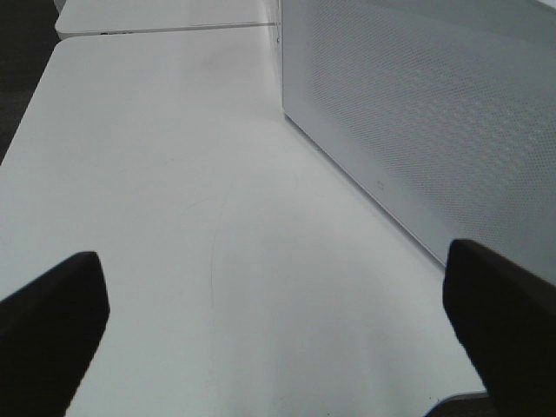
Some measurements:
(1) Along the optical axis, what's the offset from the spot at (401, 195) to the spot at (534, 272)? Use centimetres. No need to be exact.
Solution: -10
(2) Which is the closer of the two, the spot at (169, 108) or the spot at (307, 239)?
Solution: spot at (307, 239)
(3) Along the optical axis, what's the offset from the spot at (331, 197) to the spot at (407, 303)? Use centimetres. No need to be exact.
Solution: -8
